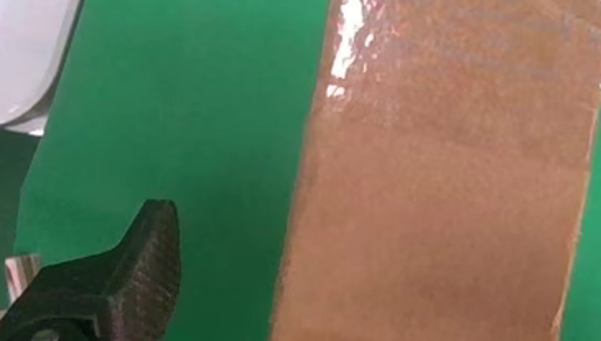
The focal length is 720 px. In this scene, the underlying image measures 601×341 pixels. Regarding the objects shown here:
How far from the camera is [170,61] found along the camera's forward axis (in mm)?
368

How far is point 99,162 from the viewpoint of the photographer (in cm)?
37.5

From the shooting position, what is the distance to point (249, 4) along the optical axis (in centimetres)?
35.9

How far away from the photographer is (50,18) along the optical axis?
38.6 centimetres

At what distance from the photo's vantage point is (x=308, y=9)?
13.91 inches

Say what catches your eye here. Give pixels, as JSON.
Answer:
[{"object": "cardboard box", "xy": [461, 160]}]

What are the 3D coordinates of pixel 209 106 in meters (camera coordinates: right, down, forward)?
(-0.044, -0.032, 0.363)

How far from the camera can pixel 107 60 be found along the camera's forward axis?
37.5cm

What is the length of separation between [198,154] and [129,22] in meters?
0.076

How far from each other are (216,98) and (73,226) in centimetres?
10.0

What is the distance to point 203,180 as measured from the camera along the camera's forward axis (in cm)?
36.2

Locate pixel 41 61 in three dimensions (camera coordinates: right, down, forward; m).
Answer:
(-0.133, -0.056, 0.386)

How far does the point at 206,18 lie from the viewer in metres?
0.364

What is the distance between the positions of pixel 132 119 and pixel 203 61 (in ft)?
0.153
